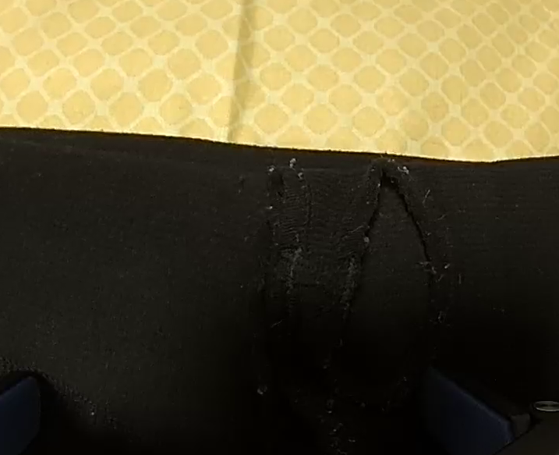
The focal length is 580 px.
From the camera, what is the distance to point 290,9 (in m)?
0.198

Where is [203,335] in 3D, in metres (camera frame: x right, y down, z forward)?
(-0.019, 0.027, 0.143)

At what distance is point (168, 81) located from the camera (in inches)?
7.04

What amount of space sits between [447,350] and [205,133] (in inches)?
3.75

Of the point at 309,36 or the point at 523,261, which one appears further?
the point at 309,36

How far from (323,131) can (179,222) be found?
0.056 m

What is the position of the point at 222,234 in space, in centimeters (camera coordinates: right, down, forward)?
(-1.5, 0.2, 15.4)

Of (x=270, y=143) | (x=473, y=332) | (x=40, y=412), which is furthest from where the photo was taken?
(x=270, y=143)

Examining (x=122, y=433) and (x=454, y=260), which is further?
(x=454, y=260)

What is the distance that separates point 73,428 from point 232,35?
0.134m

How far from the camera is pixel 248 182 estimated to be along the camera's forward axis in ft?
0.529

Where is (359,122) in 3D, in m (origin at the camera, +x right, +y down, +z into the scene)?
(0.026, -0.033, 0.182)

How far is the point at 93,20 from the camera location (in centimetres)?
18.5

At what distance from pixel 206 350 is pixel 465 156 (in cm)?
10.3

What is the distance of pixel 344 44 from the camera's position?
19.4cm

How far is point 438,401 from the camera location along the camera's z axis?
122 mm

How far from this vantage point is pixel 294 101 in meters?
0.183

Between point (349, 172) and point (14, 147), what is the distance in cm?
9.8

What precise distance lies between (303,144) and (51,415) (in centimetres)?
10.7

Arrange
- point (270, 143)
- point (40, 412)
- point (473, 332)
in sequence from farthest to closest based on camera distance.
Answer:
point (270, 143)
point (473, 332)
point (40, 412)

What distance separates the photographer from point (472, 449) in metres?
0.104

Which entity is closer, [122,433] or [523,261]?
[122,433]

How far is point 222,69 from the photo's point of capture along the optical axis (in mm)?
183
